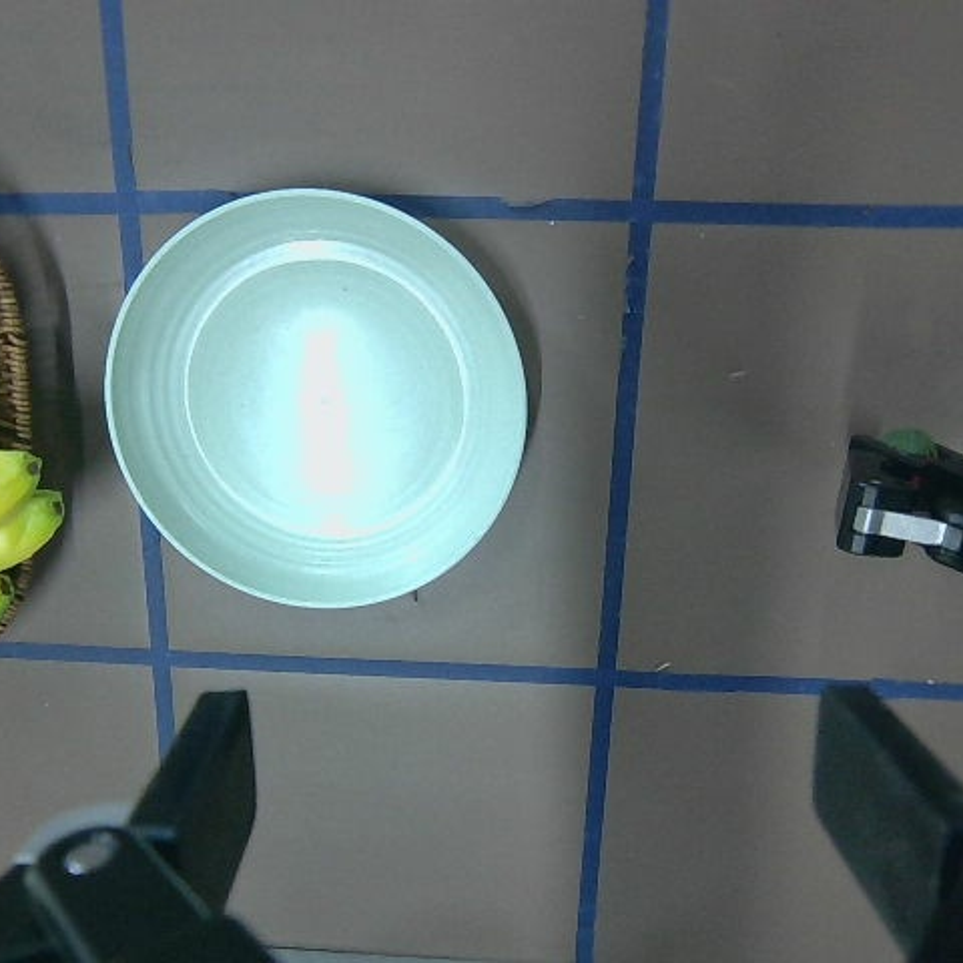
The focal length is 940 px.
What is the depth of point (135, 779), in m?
0.530
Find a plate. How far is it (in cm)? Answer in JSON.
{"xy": [317, 380], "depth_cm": 45.2}
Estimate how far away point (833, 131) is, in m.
0.413
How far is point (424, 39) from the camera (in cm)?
41.2
